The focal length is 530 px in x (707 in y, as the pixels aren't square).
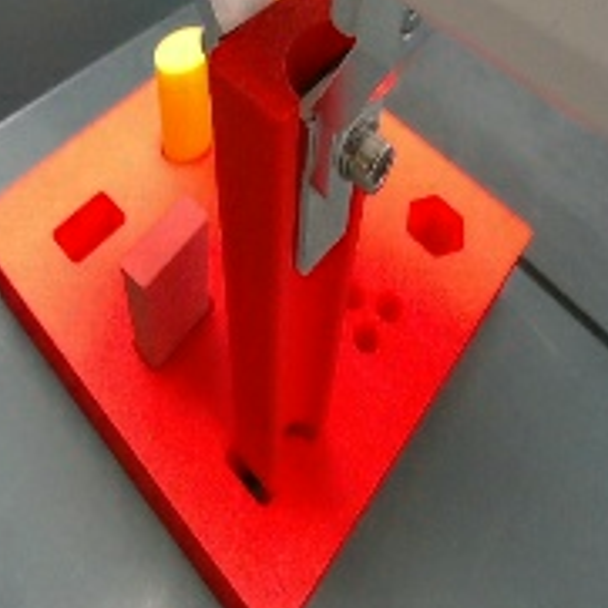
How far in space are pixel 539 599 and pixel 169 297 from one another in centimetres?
21.9

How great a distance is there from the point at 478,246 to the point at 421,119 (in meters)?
0.117

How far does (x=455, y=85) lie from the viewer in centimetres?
38.4

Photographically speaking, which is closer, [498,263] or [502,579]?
[502,579]

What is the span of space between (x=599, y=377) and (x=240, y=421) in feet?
0.813

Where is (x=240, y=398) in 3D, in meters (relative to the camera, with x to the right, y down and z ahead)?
(-0.025, 0.027, 0.200)

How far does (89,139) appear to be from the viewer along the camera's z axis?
307mm

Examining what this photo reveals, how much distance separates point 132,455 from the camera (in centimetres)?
23.5

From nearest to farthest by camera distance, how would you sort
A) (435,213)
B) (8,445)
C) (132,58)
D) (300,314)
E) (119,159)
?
1. (300,314)
2. (8,445)
3. (119,159)
4. (435,213)
5. (132,58)

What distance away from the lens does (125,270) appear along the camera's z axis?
0.684 ft

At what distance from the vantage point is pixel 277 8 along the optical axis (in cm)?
13.0

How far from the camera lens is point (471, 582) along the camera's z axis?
0.275 meters

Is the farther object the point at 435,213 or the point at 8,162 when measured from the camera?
the point at 8,162

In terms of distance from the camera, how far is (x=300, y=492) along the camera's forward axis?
0.231 m

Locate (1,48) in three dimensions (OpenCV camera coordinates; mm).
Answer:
(-215, -137, 355)

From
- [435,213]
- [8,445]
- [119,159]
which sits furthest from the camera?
[435,213]

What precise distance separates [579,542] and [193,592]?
0.206 metres

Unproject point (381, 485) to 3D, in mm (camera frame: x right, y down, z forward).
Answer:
(42, 74, 290)

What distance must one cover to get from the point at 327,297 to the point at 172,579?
0.146 meters

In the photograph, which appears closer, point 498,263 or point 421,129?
point 498,263

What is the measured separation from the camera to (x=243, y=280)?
15.8cm

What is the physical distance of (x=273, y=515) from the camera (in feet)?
0.738
